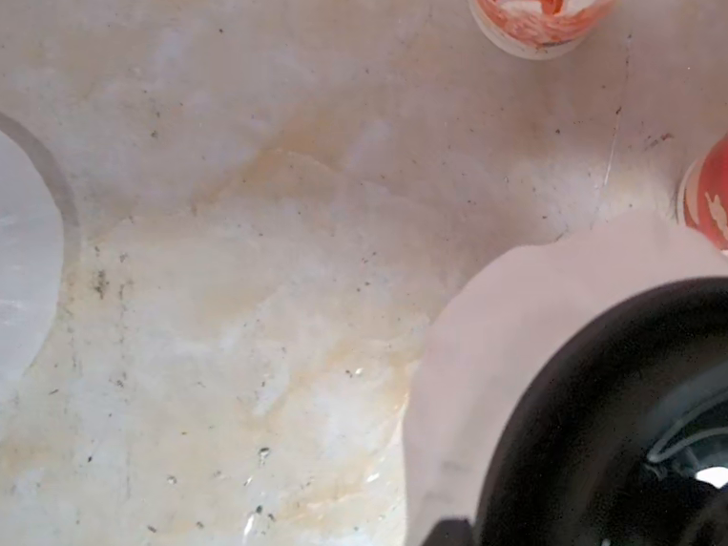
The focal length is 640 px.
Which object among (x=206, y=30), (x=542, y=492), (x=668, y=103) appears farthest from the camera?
(x=206, y=30)

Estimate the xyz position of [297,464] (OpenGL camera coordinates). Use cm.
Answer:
(-2.0, -6.7, -27.9)

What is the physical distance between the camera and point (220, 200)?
0.28 m

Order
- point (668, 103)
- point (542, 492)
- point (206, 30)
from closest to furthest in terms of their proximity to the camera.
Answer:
point (542, 492)
point (668, 103)
point (206, 30)

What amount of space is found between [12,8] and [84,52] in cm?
2.9

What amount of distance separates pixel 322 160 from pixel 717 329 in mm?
206

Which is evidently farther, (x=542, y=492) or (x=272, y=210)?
(x=272, y=210)

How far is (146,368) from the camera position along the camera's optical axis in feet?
0.94

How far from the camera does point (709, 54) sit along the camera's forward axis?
262 mm

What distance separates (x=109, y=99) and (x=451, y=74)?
13.0 cm

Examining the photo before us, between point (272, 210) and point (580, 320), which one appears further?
point (272, 210)

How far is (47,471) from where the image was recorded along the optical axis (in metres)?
0.29

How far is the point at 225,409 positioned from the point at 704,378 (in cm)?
22.0

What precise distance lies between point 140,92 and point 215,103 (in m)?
0.03

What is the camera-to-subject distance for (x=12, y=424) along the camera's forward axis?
0.951ft

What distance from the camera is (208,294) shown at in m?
0.28

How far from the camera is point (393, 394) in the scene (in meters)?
0.28

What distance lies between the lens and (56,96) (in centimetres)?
29.1

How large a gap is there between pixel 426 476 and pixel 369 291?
0.17 m

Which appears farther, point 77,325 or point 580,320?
point 77,325

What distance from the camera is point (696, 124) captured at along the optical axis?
263 millimetres

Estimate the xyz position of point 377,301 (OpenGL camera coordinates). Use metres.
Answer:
(0.008, -0.010, -0.277)

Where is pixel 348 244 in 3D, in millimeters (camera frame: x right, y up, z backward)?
(-3, 11, -278)
